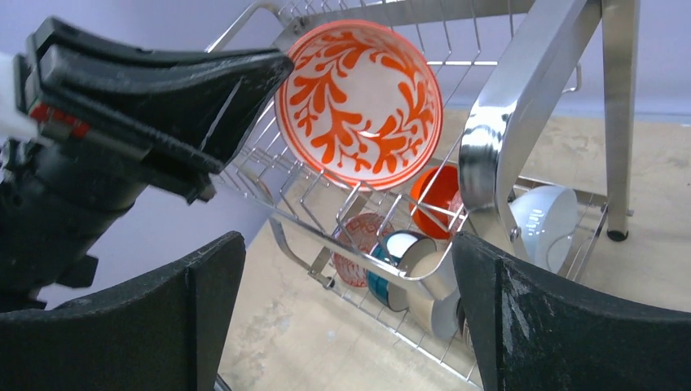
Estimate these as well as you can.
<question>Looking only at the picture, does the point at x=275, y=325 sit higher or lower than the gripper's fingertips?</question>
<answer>lower</answer>
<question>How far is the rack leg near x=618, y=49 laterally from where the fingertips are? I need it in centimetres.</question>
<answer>right by 19.8</answer>
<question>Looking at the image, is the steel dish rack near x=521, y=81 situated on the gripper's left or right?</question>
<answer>right</answer>
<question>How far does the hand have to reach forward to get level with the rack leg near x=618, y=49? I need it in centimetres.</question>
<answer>16.7</answer>
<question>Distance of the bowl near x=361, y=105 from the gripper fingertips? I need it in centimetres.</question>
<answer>14.3</answer>
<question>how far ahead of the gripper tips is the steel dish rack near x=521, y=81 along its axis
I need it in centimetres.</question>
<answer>5.2</answer>
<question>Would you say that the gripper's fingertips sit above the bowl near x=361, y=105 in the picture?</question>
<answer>no</answer>
